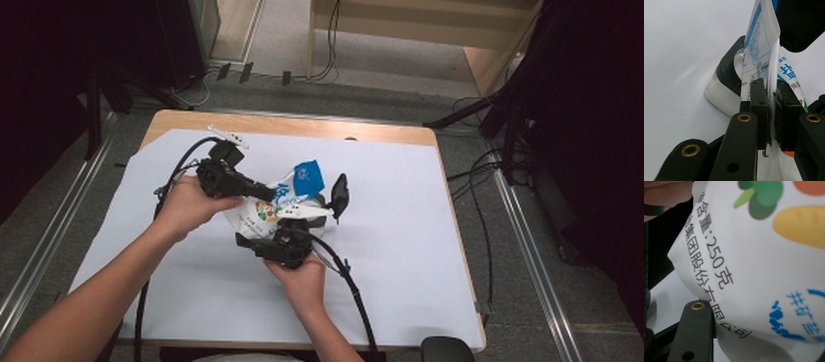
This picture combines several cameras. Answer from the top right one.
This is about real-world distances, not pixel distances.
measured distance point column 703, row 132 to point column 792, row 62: 23 cm
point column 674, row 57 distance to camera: 25 cm
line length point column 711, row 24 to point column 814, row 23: 18 cm
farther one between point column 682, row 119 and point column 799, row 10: point column 682, row 119
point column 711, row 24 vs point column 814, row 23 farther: point column 711, row 24
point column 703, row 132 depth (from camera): 22 cm
